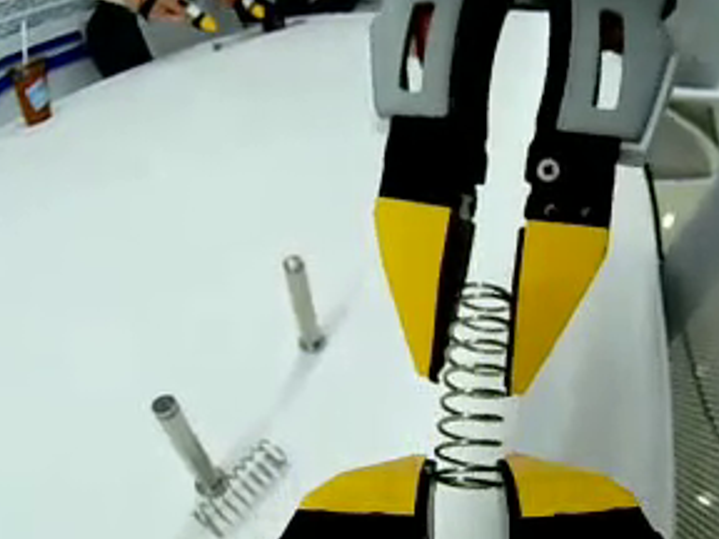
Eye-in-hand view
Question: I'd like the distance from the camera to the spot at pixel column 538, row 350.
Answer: 4.8 in

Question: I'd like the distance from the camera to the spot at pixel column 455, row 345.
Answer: 5.5 in

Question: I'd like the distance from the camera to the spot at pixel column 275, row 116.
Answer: 26.9 in

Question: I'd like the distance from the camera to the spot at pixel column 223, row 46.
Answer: 50.3 in

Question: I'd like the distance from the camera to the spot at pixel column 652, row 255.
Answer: 13.1 in

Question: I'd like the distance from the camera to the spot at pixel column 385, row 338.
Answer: 12.0 in

